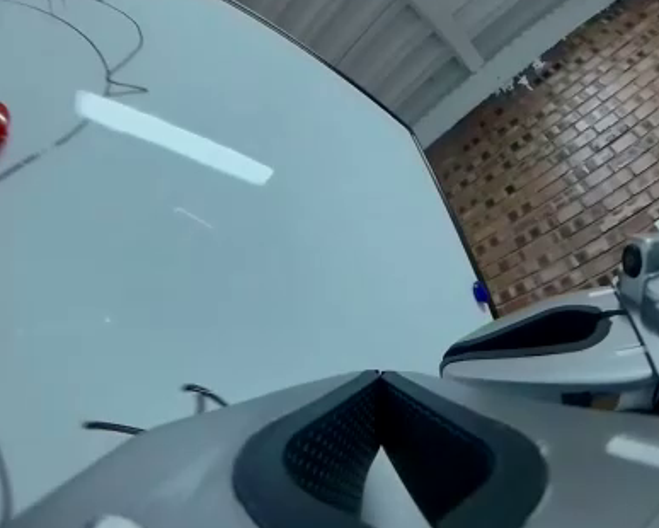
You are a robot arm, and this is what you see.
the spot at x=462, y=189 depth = 45.4 inches.
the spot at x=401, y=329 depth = 6.6 inches.
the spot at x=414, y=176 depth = 13.5 inches.
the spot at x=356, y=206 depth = 8.1 inches.
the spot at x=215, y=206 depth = 4.9 inches.
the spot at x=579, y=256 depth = 27.3 inches.
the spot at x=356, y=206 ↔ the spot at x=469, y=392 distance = 6.3 inches.
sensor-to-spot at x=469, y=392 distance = 3.0 inches.
